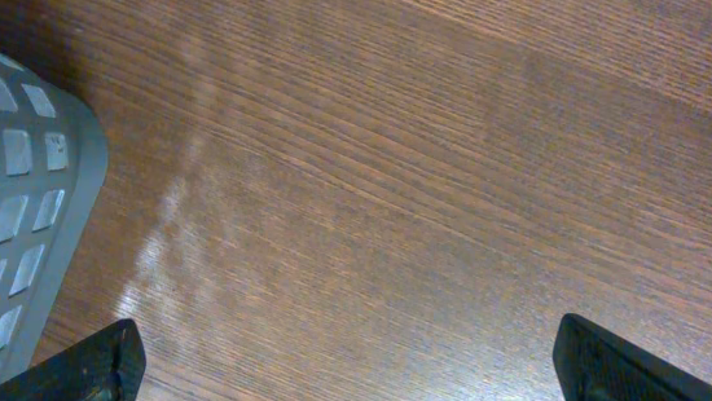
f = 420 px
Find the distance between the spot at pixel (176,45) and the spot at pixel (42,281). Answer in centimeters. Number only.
15.4
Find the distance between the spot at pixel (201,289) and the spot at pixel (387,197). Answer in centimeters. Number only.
12.6
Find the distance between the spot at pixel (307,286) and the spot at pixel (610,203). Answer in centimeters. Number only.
17.1
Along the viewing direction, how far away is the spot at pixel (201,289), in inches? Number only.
10.0
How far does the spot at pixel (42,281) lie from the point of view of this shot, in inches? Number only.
9.2
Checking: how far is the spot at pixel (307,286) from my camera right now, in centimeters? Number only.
24.5
